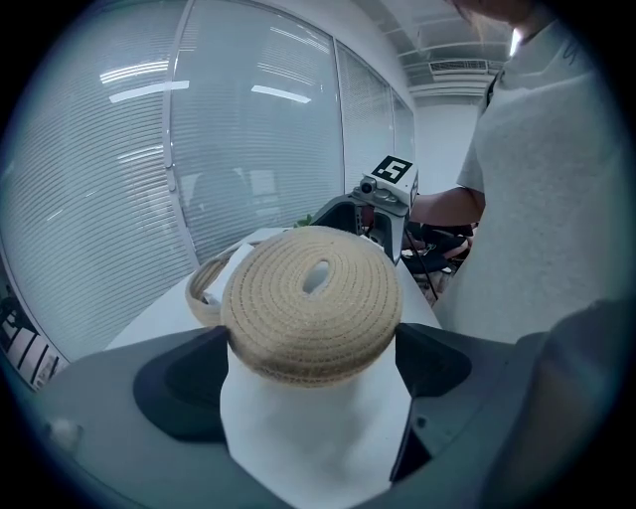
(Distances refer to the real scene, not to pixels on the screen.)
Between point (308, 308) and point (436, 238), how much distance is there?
1438 mm

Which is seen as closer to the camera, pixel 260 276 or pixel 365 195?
pixel 260 276

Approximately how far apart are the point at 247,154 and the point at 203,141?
0.213 metres

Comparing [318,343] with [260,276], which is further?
[260,276]

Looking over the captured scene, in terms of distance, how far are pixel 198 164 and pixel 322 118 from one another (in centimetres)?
81.4

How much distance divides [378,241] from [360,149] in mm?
1259

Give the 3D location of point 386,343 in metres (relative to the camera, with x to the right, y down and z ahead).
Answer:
(0.046, 0.062, 0.089)

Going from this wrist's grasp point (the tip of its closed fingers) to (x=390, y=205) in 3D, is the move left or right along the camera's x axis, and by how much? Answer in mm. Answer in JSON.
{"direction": "right", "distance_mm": 108}

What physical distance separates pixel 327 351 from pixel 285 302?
0.042 metres

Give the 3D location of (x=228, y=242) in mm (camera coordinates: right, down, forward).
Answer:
(-443, -58, 665)

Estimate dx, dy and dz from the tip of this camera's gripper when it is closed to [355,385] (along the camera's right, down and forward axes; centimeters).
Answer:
(3.0, 8.3, 1.4)

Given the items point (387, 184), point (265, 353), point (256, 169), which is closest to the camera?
point (265, 353)

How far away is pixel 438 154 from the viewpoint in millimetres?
1753

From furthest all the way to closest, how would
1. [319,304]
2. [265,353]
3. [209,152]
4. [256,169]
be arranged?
[256,169]
[209,152]
[319,304]
[265,353]

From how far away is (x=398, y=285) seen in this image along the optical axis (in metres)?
0.112

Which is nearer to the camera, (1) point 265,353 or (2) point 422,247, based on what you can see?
(1) point 265,353

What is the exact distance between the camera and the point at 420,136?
1878 millimetres

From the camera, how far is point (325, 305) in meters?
0.100

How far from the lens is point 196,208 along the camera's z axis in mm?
520

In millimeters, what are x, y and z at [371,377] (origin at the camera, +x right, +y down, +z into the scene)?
(56, 133, 130)

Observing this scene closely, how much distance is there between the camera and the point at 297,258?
0.391 feet

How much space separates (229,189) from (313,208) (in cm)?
54.2

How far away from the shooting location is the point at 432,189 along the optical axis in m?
2.035

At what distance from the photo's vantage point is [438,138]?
64.84 inches

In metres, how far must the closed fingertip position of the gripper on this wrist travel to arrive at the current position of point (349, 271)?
0.043

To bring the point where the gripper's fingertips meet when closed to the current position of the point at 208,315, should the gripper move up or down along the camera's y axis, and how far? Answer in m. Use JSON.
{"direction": "down", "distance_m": 0.021}

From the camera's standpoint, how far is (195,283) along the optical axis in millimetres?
197
